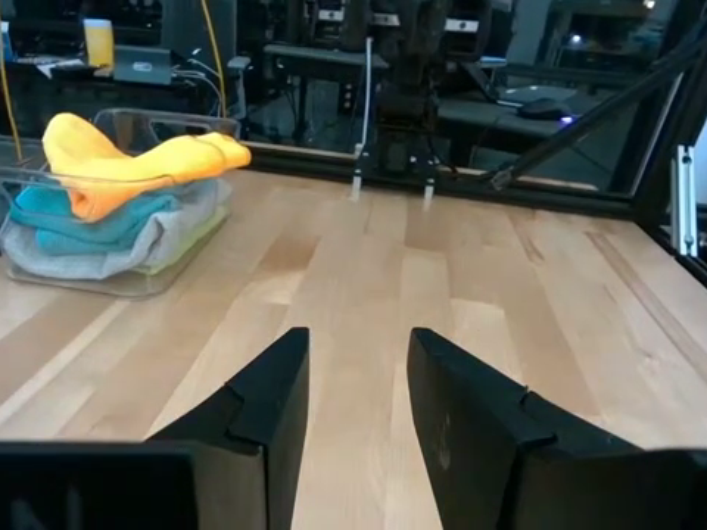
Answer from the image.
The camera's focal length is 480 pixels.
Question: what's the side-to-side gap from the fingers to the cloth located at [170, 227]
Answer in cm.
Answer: 14.5 cm left

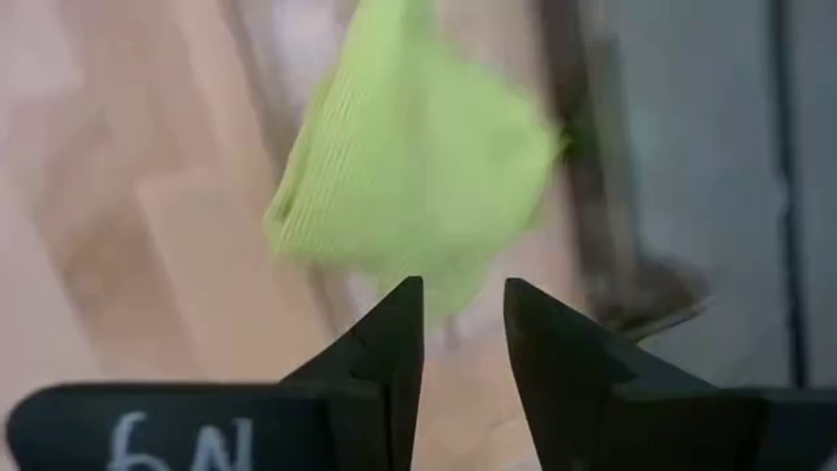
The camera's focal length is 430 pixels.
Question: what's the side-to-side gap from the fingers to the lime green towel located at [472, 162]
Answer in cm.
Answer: 1.6 cm right

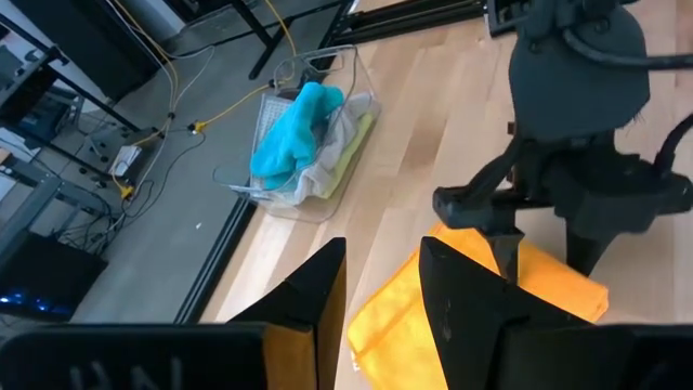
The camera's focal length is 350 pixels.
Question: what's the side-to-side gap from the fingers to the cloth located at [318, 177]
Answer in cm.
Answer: 5.3 cm left

